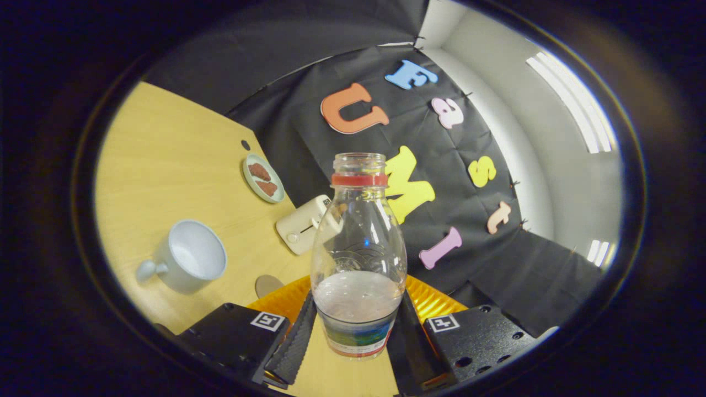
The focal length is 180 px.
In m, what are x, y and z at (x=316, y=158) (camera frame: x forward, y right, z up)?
(0.807, -0.195, 0.251)

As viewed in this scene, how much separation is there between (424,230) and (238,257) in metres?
0.886

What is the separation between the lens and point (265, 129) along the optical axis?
2.511 feet

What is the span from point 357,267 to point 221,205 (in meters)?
0.374

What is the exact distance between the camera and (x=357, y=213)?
94 mm

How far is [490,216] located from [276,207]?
1.284 m

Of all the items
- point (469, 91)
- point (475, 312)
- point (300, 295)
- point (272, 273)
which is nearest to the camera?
point (475, 312)

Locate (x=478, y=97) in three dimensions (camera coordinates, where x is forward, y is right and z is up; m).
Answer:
(0.951, 0.976, 1.003)

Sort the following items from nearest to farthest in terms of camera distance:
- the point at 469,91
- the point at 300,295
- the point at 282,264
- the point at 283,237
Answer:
the point at 300,295 < the point at 282,264 < the point at 283,237 < the point at 469,91

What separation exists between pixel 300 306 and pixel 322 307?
0.045 ft

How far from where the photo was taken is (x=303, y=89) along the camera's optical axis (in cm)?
75.8

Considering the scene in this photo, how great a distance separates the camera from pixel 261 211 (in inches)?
18.00

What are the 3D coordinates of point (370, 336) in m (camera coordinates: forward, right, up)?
(0.091, 0.008, -0.103)

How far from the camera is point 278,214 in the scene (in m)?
0.540

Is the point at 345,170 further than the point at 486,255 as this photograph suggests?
No

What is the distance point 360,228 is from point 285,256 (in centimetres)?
41.2

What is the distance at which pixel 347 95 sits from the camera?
2.631ft

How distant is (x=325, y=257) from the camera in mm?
95

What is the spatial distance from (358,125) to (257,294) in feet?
2.888

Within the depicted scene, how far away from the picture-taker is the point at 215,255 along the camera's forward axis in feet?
0.492

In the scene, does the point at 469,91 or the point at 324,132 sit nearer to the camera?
the point at 324,132

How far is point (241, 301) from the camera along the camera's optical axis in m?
0.210

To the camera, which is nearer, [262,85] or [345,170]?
[345,170]
